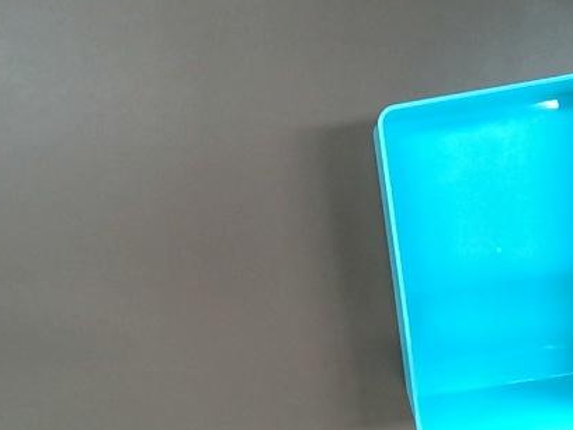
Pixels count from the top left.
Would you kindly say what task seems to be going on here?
No task is clearly under way, as only an empty-looking blue container on a plain grey-brown surface is in view.
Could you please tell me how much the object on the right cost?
I'm sorry, but I can't tell its price from a photo.
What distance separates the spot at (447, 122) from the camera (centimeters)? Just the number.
55.0
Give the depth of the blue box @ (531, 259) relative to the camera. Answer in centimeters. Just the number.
56.8
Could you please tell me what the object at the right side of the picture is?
A blue plastic box or tray
